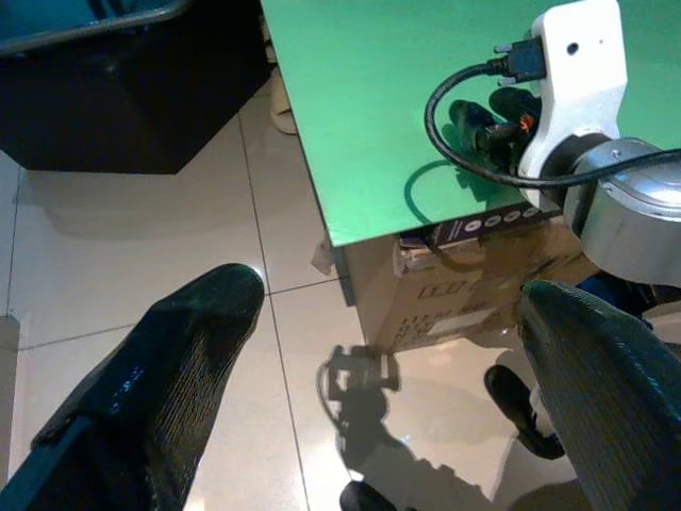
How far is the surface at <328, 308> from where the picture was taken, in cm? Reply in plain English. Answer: In camera coordinates, the surface at <328, 308> has a depth of 86.4 centimetres.
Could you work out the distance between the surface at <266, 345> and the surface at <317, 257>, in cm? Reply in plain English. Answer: The segment joining the surface at <266, 345> and the surface at <317, 257> has a length of 20.4 centimetres.
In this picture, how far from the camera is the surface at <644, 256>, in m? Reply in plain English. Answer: The surface at <644, 256> lies at roughly 0.219 metres from the camera.
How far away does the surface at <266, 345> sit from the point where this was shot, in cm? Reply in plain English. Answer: Seen from the camera, the surface at <266, 345> lies at a depth of 83.7 centimetres.
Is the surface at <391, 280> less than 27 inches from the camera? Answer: Yes
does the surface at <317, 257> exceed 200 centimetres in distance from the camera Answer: No
